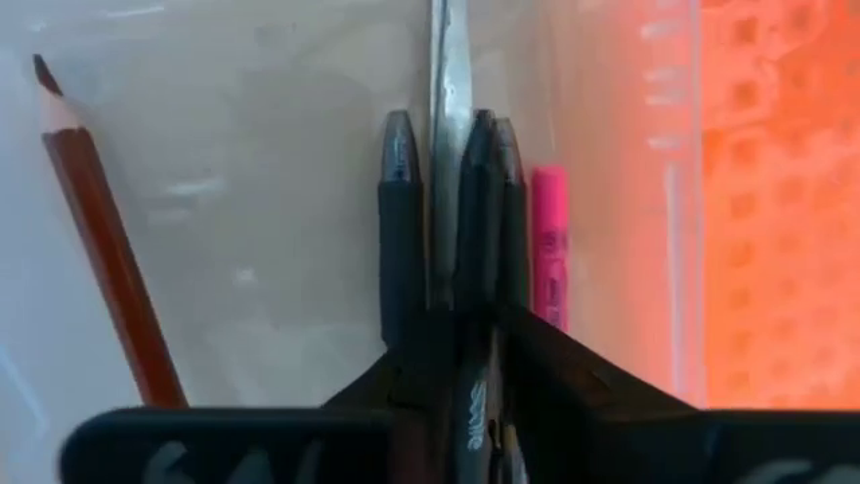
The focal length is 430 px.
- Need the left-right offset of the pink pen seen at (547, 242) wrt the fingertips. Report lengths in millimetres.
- Roughly 17 millimetres to the right.
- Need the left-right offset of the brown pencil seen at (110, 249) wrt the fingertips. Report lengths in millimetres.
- Roughly 74 millimetres to the left.
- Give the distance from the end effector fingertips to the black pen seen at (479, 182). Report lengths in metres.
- That's about 0.04 metres.
